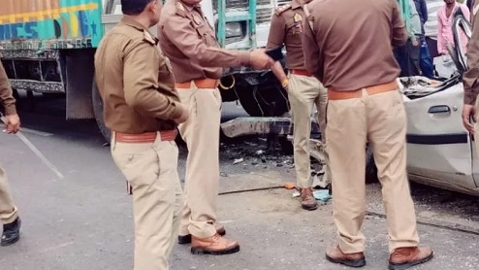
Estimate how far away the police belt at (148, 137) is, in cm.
273.8
